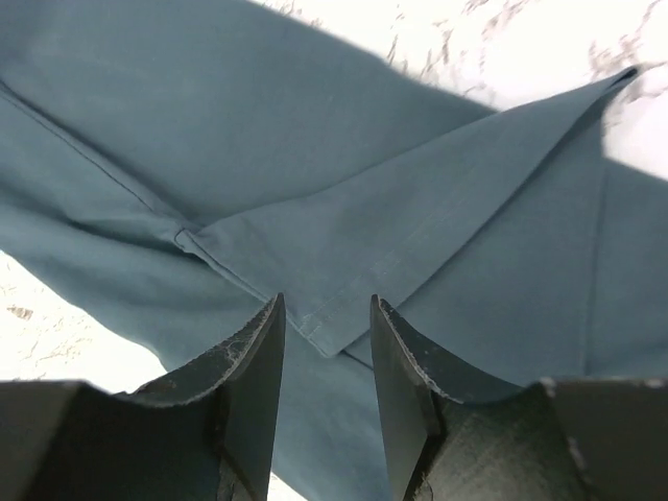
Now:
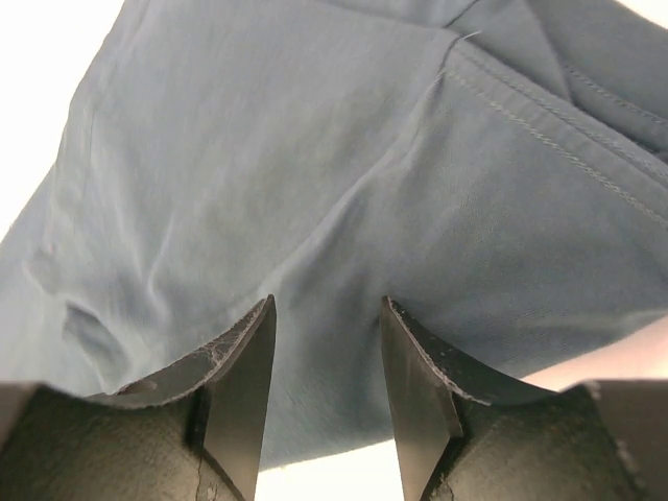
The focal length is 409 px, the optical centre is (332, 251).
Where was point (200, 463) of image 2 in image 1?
on the gripper
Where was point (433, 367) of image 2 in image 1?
on the gripper
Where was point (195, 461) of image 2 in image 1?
on the gripper
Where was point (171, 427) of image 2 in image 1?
on the gripper
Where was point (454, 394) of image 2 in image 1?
on the gripper
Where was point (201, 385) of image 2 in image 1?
on the gripper
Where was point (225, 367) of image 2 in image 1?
on the gripper
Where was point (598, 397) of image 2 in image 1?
on the gripper
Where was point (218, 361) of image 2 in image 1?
on the gripper
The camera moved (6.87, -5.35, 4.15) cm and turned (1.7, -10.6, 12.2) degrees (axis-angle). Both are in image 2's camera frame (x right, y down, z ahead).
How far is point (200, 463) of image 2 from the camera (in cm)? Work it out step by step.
In image 1: it moves with the camera, so can't triangulate
Estimated depth ≈ 6.6 cm
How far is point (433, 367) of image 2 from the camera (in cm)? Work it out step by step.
In image 1: it moves with the camera, so can't triangulate
Estimated depth ≈ 8.4 cm
